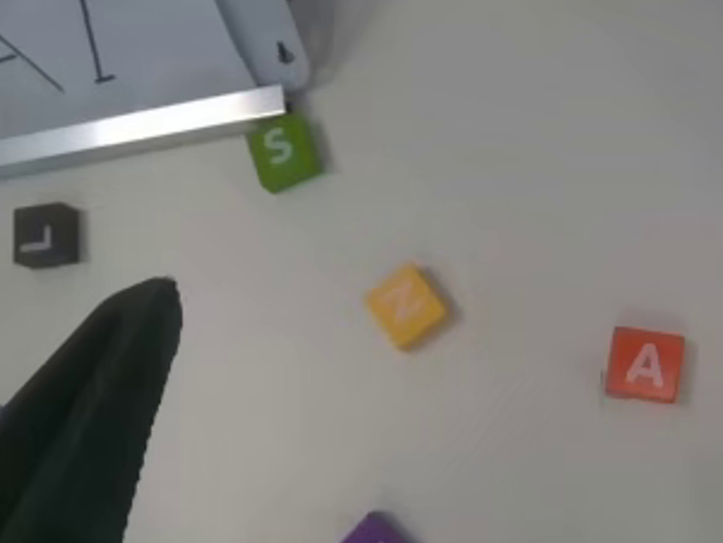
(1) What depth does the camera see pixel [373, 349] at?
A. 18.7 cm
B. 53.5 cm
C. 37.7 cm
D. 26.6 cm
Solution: C. 37.7 cm
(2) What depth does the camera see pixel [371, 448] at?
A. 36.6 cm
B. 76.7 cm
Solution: A. 36.6 cm
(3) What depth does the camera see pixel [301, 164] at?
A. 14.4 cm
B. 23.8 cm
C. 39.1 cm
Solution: C. 39.1 cm
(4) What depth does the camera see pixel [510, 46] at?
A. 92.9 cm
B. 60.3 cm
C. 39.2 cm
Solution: C. 39.2 cm
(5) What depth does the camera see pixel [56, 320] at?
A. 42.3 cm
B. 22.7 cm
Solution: A. 42.3 cm
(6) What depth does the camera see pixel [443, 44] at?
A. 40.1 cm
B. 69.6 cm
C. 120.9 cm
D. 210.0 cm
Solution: A. 40.1 cm
